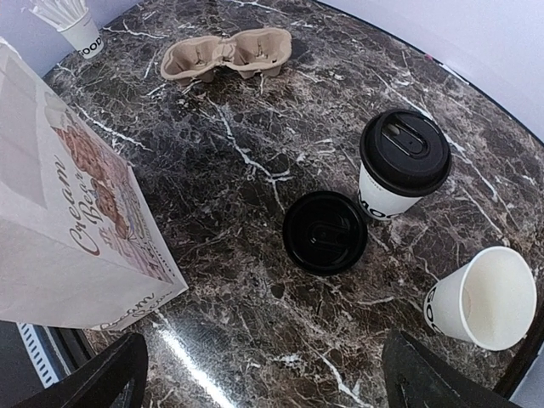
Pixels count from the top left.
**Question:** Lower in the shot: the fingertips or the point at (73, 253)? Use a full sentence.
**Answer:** The fingertips are lower in the shot.

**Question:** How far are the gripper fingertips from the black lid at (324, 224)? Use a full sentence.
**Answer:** The distance separating the black lid at (324, 224) from the fingertips is 231 mm.

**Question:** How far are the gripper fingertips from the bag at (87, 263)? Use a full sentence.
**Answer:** The distance separating the bag at (87, 263) from the fingertips is 135 mm.

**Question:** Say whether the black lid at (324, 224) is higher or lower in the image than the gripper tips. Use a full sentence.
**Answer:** The black lid at (324, 224) is higher in the image.

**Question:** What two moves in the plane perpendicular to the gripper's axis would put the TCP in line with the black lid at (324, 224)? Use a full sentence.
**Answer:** Aligning the claw with the black lid at (324, 224) in gripper coordinates takes 64 mm to the right and 67 mm down.

